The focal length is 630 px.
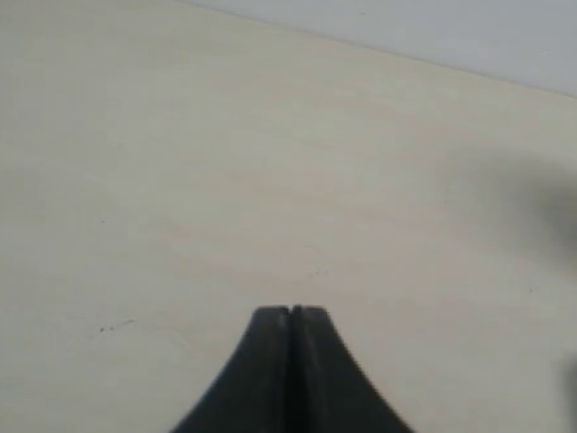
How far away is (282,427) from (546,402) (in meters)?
0.293

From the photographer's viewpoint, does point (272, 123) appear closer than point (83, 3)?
Yes

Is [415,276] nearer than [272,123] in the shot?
Yes

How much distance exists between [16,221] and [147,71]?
0.207 metres

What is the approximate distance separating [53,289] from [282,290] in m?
0.123

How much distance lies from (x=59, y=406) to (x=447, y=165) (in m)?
0.334

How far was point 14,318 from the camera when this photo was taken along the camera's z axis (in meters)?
0.317

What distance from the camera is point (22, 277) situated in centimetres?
33.8

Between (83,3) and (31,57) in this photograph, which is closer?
(31,57)

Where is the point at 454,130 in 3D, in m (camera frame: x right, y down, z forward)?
(0.143, -0.074, 0.545)

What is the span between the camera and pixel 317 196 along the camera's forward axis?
1.437 ft

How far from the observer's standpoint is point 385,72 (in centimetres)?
60.9

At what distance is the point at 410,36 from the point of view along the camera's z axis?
2.083 feet

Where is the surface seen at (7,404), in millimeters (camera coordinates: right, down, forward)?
(-122, 81, 284)

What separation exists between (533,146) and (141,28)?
0.371 meters

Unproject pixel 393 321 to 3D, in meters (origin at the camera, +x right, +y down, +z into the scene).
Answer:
(0.059, 0.059, 0.361)

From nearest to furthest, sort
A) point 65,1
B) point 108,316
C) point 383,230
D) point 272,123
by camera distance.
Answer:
point 108,316
point 383,230
point 272,123
point 65,1

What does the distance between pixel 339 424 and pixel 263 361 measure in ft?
0.061

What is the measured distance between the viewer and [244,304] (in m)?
0.350

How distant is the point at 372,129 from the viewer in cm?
52.3

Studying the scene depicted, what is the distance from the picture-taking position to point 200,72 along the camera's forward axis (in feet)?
1.782

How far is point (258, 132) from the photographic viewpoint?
0.488 m

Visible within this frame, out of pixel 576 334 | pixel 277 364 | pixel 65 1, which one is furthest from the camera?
pixel 65 1
